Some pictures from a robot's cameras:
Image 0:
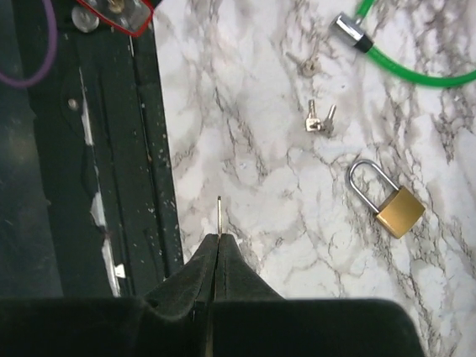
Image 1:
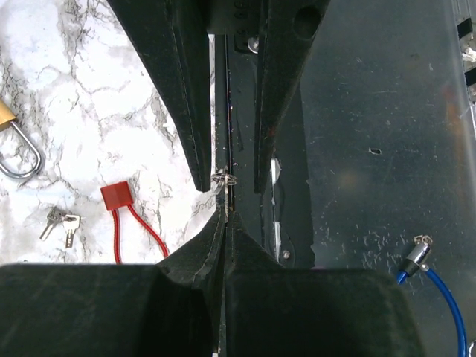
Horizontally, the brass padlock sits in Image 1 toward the left.
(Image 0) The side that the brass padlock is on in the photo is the right.
